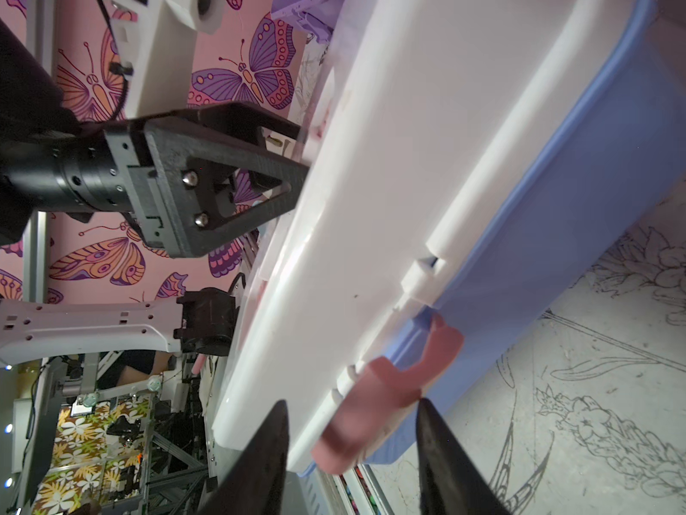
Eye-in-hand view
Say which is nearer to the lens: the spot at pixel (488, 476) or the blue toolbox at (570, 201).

the blue toolbox at (570, 201)

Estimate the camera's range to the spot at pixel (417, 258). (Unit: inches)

4.2in

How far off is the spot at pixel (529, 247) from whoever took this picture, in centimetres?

10.9cm

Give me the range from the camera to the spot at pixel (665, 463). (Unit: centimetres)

12.8cm

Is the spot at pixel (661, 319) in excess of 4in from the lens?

yes

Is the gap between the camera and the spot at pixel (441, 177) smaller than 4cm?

no

